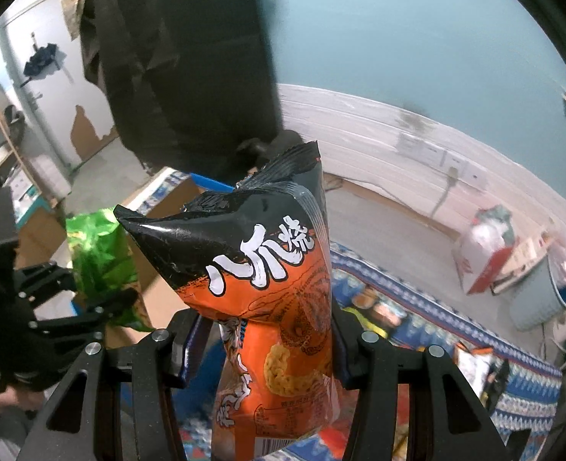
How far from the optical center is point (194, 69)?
0.532m

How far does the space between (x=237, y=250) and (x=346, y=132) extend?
0.868 metres

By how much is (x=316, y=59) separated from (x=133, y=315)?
854mm

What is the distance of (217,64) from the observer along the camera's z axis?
22.79 inches

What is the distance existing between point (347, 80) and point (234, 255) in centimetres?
80.9

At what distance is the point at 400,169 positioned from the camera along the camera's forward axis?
0.768 m

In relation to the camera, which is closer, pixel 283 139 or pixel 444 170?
pixel 444 170

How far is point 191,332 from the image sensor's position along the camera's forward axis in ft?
0.246

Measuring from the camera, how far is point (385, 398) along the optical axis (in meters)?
0.047

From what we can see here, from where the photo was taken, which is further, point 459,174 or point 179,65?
point 459,174

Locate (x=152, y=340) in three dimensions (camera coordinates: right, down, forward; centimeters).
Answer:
(-4.5, 3.9, 6.8)

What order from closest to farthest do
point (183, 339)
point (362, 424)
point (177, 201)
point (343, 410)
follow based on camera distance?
point (362, 424)
point (183, 339)
point (343, 410)
point (177, 201)

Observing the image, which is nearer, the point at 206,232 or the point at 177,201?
the point at 206,232

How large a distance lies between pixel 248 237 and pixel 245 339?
0.035 m

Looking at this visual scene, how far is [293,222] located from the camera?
7.3cm

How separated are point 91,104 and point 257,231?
2.643 m

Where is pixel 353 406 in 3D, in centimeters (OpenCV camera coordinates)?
(7.9, 18.4, 19.1)

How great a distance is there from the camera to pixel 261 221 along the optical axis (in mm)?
70

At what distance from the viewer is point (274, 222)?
0.232 ft

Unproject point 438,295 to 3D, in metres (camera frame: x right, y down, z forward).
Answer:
(0.545, 0.219, 0.666)

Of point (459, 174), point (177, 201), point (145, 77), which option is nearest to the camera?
point (177, 201)

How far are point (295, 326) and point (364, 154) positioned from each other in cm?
88.0

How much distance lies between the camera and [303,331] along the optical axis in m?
0.071
